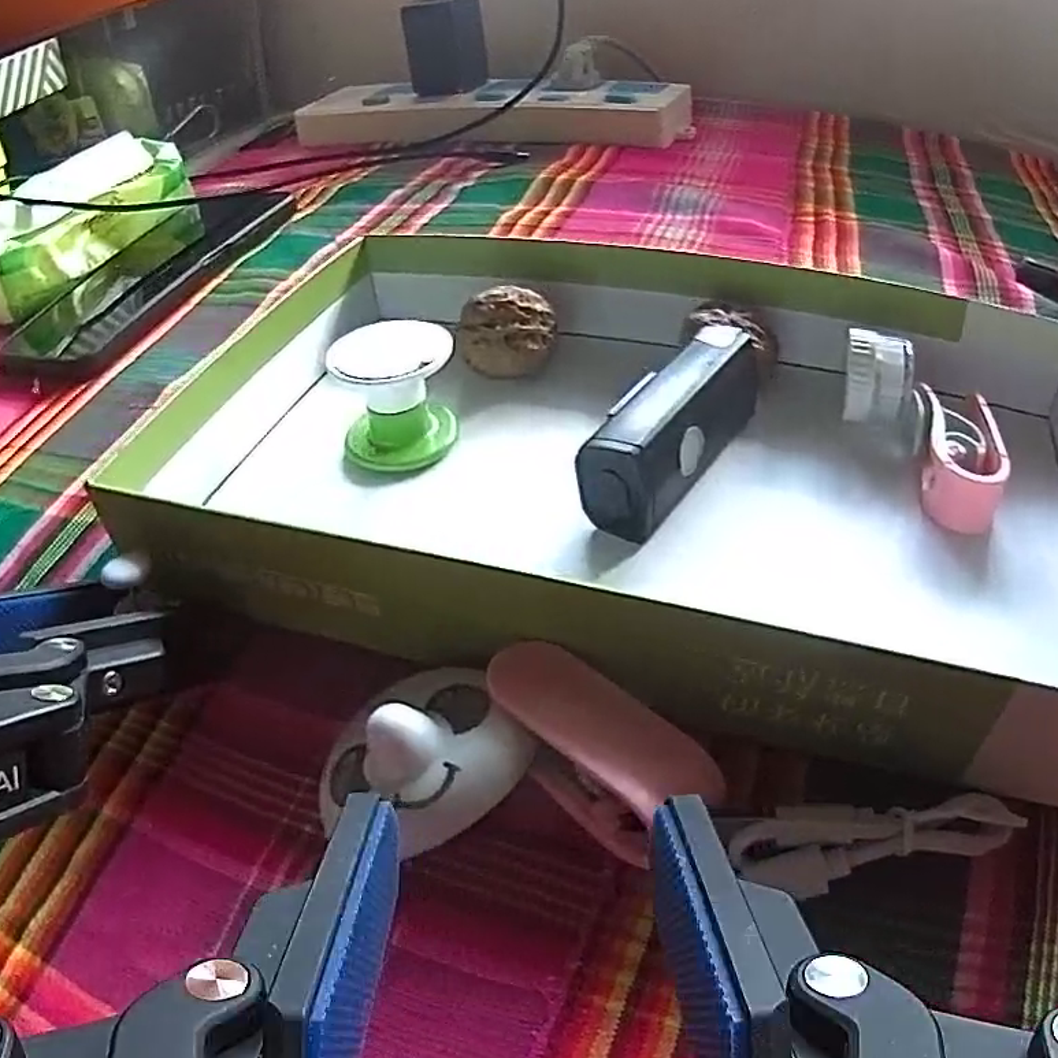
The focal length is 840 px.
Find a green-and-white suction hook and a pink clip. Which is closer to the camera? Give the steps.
Green-and-white suction hook: pixel (403, 431), depth ≈ 22.8 cm
Pink clip: pixel (966, 456), depth ≈ 19.7 cm
Compare the depths: 19.7 < 22.8
Closer: pink clip
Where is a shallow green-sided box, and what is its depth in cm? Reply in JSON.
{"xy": [882, 605], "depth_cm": 18.3}
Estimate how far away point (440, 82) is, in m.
0.461
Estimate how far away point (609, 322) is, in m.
0.262
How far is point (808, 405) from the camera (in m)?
0.235
